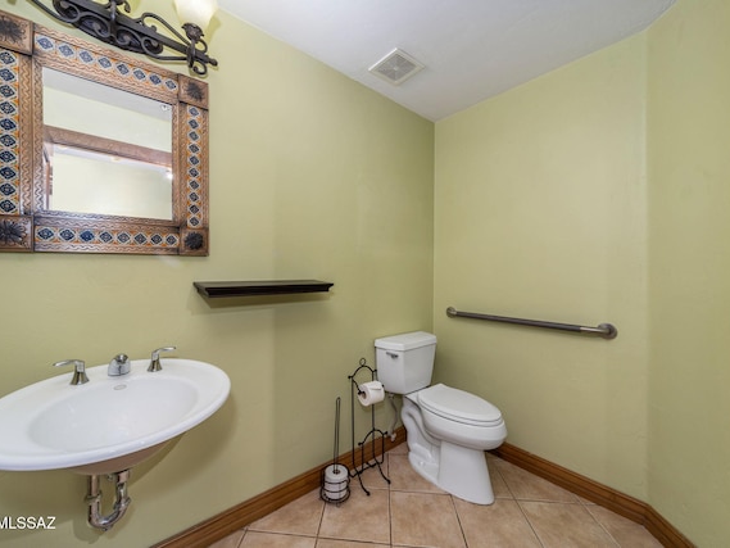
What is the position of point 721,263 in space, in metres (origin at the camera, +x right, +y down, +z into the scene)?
(1.32, -0.04, 1.14)

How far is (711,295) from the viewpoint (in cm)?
117

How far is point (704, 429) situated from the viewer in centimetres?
119

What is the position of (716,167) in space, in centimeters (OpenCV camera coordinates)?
(132, -40, 115)

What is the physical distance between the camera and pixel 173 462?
113 centimetres

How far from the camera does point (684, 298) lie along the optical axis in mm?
1266

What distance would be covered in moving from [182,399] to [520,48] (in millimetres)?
2152

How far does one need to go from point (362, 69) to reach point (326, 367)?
5.47ft

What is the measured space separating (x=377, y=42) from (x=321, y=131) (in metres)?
0.49

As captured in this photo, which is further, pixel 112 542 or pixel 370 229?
pixel 370 229

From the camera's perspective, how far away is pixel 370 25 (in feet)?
4.37

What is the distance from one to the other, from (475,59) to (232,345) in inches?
74.7

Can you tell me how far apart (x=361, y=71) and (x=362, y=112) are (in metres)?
0.20

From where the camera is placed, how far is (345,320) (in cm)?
168

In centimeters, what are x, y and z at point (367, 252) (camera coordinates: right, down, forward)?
(1, -13, 179)

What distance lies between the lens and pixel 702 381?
1198mm

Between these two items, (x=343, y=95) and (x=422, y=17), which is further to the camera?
(x=343, y=95)

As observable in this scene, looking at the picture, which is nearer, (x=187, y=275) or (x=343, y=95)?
(x=187, y=275)

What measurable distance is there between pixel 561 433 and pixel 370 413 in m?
1.07

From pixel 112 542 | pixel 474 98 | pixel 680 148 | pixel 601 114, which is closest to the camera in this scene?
pixel 112 542

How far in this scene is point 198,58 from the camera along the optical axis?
1.14 m

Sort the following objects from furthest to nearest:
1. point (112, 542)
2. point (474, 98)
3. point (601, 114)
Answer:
point (474, 98), point (601, 114), point (112, 542)

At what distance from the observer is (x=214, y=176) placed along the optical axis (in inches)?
48.2
